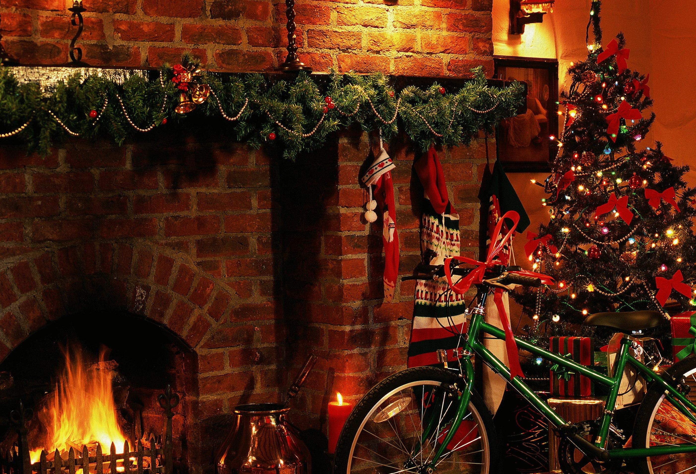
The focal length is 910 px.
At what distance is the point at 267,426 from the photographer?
10.6 ft

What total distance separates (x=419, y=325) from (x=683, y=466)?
1.06 meters

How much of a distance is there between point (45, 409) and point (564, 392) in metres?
1.93

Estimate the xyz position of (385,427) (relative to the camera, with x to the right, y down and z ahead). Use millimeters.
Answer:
(143, 725, 3451)

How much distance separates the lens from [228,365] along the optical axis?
3.46 meters

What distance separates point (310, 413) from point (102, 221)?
1079 millimetres

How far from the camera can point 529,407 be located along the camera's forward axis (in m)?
3.67

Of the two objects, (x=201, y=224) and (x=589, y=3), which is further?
(x=589, y=3)

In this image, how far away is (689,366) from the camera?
3165mm

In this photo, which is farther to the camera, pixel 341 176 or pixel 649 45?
pixel 649 45

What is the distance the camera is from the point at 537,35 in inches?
191

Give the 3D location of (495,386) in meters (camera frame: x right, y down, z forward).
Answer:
(0.59, 0.60, 3.62)

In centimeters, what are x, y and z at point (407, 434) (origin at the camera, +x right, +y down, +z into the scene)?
(23, 77, 353)

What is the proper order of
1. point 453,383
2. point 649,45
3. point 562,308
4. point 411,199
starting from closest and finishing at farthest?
point 453,383
point 411,199
point 562,308
point 649,45

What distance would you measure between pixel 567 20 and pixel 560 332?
5.98 feet

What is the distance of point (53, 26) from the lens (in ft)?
9.78

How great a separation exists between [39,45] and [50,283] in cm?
81

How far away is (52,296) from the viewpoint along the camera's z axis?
123 inches

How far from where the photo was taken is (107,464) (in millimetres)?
3294

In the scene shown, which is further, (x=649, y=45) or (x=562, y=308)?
(x=649, y=45)

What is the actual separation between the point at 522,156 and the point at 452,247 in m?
1.45

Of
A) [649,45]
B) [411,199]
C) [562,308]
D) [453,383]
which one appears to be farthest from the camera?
[649,45]

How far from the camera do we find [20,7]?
9.61 ft
